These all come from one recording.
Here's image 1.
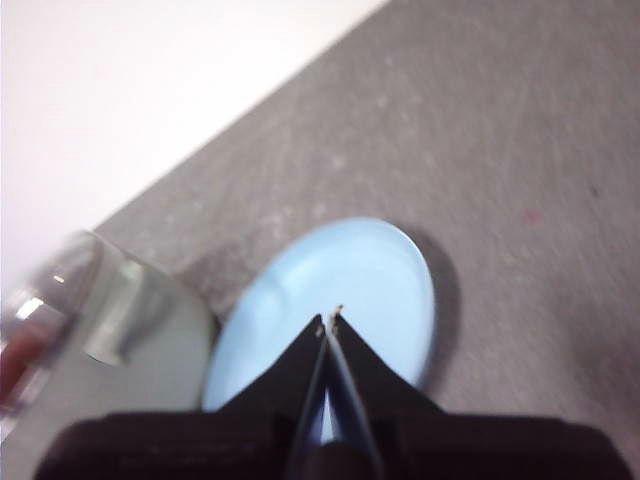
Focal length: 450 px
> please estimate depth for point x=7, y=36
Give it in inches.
29.2 inches
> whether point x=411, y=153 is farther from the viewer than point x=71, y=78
no
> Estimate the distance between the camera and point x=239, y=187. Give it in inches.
24.5 inches
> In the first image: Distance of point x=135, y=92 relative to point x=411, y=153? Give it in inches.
23.8 inches
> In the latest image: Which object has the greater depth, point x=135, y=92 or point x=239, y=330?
point x=135, y=92
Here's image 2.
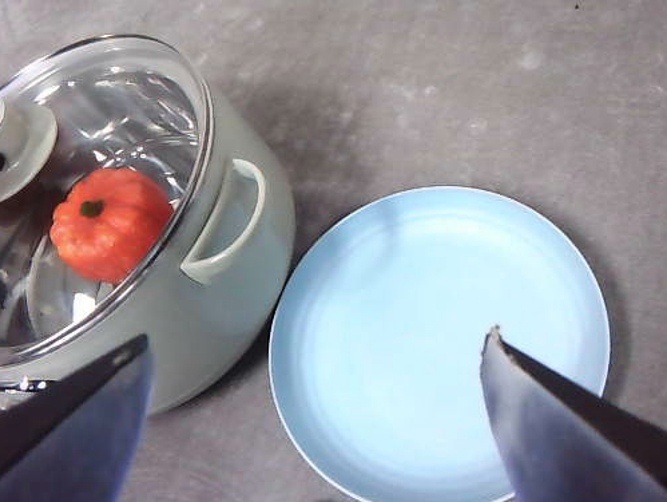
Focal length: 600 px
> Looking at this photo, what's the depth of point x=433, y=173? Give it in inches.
17.1 inches
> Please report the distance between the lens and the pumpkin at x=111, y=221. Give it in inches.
15.0 inches
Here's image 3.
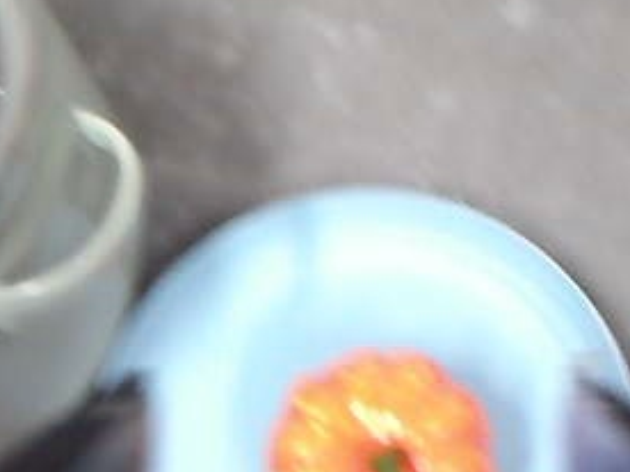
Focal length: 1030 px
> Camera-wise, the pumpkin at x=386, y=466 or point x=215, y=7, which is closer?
the pumpkin at x=386, y=466
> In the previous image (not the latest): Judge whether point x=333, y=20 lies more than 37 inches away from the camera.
no
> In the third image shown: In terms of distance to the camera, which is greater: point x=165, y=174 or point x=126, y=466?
point x=165, y=174
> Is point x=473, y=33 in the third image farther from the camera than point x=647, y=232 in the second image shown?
yes
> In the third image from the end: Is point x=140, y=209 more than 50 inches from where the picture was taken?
no
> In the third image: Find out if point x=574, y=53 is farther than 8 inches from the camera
yes
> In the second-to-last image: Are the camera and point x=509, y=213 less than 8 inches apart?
no
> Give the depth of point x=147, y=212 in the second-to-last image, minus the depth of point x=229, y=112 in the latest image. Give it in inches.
-3.6 inches
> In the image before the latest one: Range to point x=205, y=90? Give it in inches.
14.0 inches
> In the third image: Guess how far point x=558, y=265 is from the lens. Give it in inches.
16.6 inches
